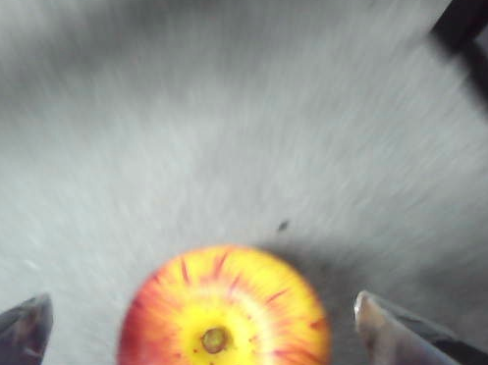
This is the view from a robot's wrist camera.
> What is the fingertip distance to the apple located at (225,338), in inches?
About 0.5 in.
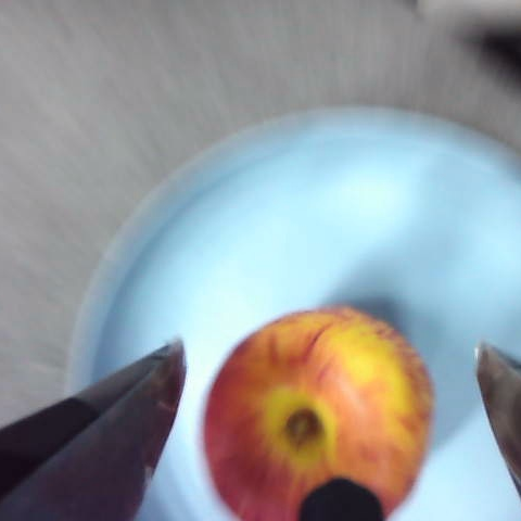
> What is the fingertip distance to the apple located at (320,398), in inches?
About 0.5 in.
